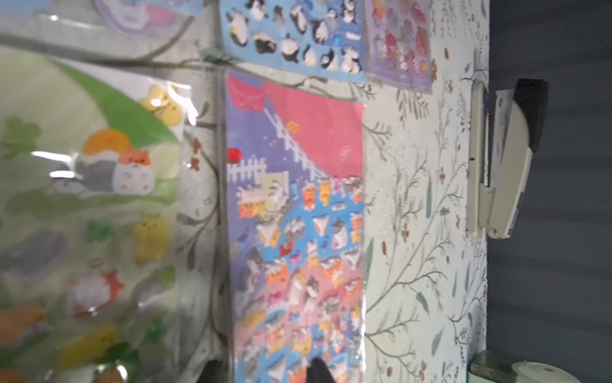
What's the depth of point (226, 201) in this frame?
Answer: 4.2 inches
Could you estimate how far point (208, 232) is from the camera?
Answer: 4.0 inches
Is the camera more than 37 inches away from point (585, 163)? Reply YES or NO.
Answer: NO
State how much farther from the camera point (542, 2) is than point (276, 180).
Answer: 12.9 inches
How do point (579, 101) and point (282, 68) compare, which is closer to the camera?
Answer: Point (282, 68)
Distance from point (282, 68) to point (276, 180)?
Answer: 1.5 inches
